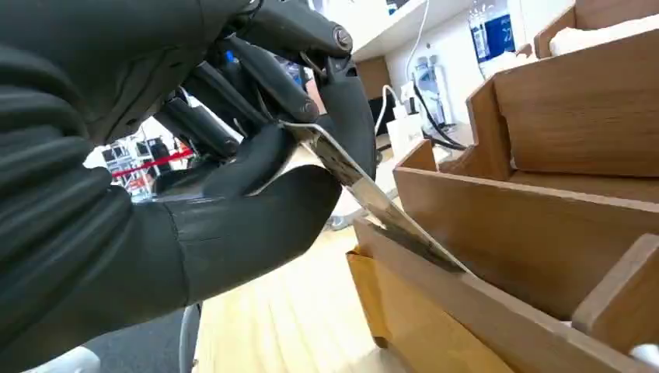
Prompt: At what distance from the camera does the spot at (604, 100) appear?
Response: Somewhere near 12.3 centimetres.

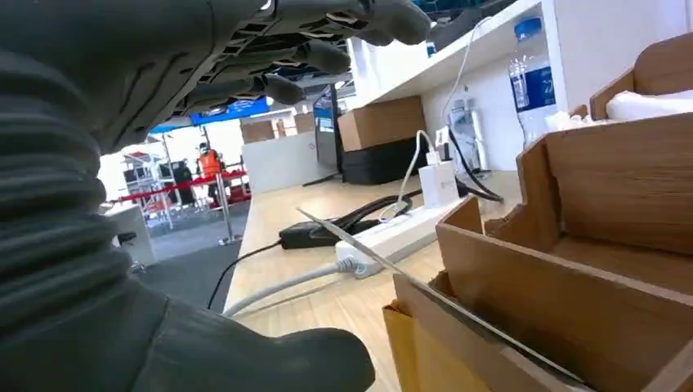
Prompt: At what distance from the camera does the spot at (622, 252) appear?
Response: Somewhere near 14.7 centimetres.

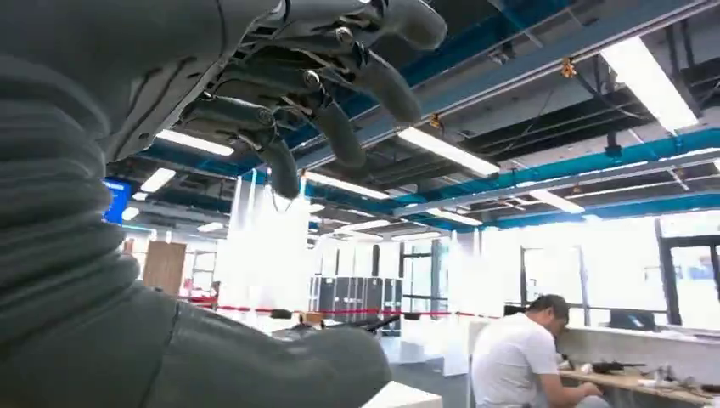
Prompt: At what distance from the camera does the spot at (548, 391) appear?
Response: Somewhere near 148.4 centimetres.

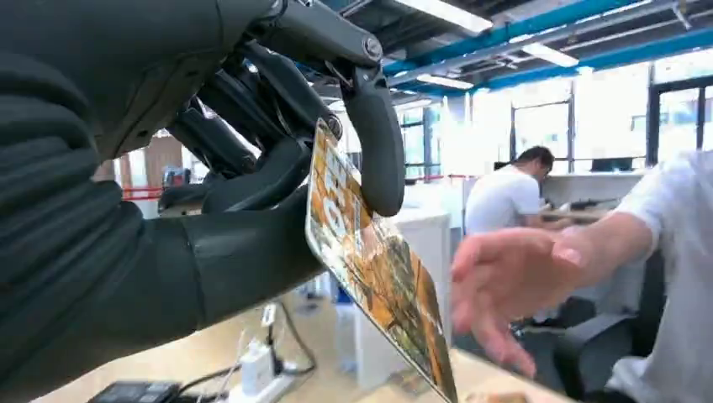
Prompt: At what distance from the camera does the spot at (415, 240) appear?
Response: Somewhere near 53.4 centimetres.

